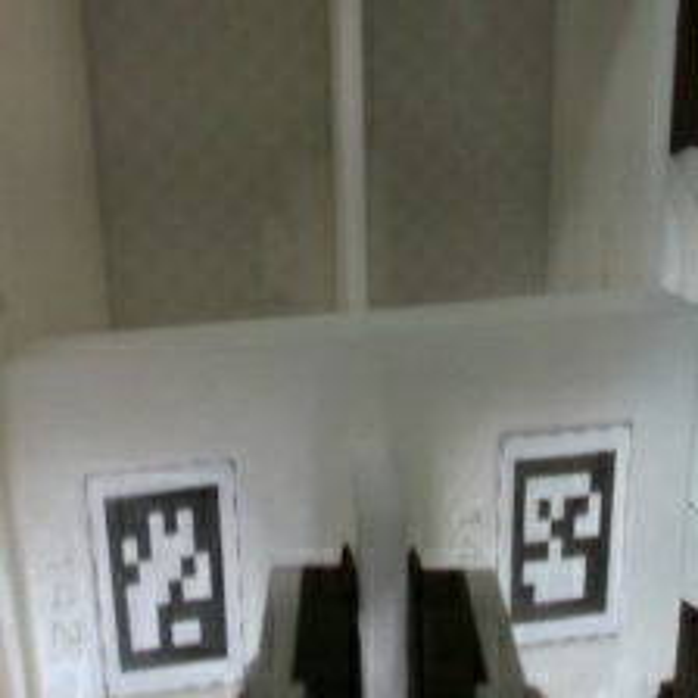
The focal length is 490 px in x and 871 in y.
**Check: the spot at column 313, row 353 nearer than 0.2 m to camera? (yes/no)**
yes

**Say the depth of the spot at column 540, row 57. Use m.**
0.138 m

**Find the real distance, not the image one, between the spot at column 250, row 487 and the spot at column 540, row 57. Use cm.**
10.5 cm

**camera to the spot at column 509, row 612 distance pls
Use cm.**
9.8 cm

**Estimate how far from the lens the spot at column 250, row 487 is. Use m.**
0.089 m

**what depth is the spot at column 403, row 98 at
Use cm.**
13.4 cm

